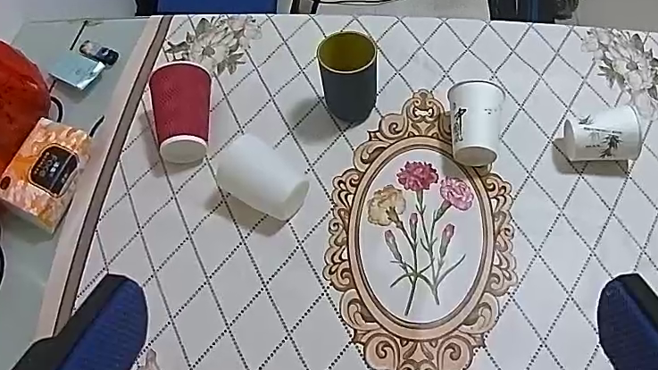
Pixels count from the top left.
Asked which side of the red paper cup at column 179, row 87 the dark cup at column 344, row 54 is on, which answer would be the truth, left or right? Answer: right
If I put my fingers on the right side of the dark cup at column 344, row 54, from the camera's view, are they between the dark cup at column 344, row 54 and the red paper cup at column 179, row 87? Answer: no
